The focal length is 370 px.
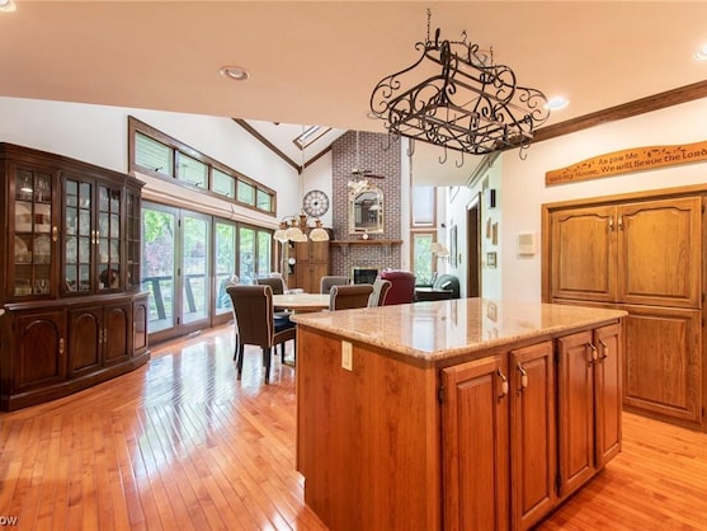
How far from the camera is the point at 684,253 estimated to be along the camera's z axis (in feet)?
8.49

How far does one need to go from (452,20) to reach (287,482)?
2.57 meters

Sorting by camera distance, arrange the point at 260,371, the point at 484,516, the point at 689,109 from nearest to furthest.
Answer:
the point at 484,516 → the point at 689,109 → the point at 260,371

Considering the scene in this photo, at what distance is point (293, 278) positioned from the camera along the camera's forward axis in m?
9.12

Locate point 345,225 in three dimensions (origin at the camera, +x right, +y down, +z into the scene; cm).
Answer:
(-20, -104, 957)

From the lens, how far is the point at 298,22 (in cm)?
188

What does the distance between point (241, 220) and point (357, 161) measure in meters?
3.82

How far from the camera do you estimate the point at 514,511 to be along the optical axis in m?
1.43

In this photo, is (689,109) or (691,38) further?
(689,109)

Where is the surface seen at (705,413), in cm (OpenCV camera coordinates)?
(244, 103, 252)

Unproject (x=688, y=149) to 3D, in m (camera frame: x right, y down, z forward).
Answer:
(2.36, -0.82, 2.56)

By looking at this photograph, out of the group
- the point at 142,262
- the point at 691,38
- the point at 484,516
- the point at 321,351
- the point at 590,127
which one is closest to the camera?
the point at 484,516

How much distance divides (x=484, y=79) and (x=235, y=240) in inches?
241

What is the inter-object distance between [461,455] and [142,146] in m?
5.09

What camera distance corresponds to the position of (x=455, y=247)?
9150mm

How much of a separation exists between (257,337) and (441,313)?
2.17 meters

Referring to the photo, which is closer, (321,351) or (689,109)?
(321,351)

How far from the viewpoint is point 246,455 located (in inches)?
89.3

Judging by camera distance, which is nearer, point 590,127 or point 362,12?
point 362,12

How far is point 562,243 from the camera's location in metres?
3.27

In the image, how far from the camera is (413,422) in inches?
48.4

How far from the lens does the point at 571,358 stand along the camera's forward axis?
5.63ft

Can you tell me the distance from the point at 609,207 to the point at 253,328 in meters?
3.33
